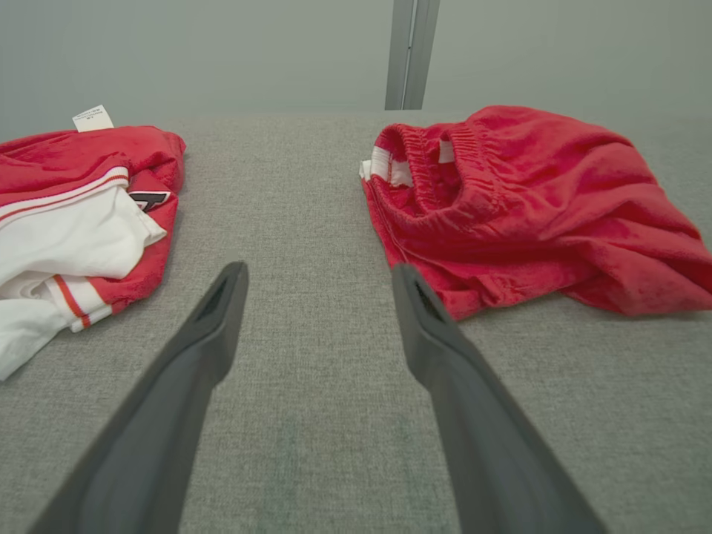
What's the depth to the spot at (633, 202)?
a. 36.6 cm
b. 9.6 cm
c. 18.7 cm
c

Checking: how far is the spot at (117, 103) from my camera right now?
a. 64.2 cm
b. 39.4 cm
a

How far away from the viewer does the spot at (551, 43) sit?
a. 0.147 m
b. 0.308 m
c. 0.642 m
c

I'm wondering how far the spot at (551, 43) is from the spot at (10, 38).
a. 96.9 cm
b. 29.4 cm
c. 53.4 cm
a

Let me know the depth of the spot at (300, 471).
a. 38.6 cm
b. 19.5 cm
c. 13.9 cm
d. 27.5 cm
c

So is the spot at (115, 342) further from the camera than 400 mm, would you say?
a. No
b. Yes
a

